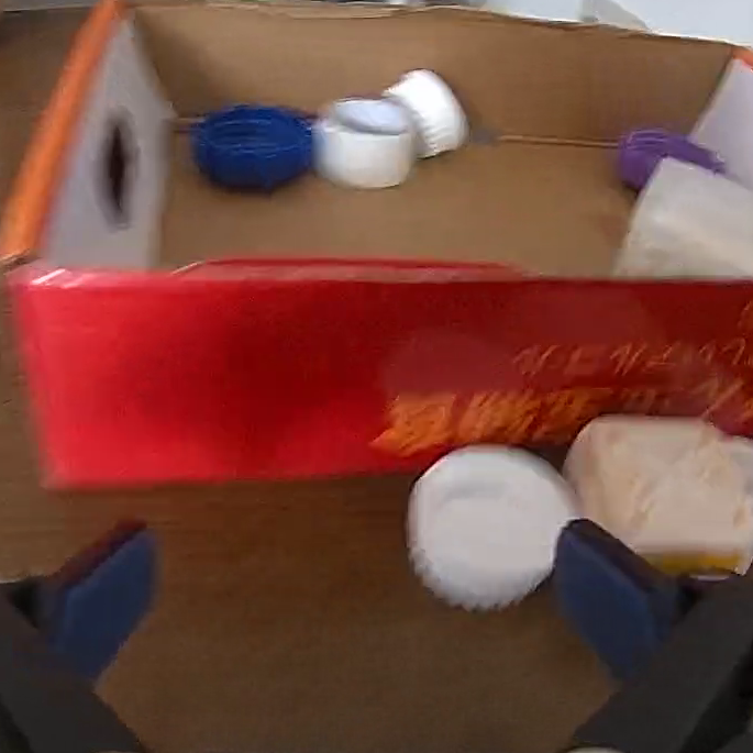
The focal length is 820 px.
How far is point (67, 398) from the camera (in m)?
0.184
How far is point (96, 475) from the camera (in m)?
0.204
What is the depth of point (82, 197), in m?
0.220
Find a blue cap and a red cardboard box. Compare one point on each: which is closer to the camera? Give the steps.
Blue cap: at (244, 145), depth ≈ 33.2 cm
Red cardboard box: at (196, 329), depth ≈ 17.7 cm
Compare the depths: 17.7 < 33.2
Answer: red cardboard box
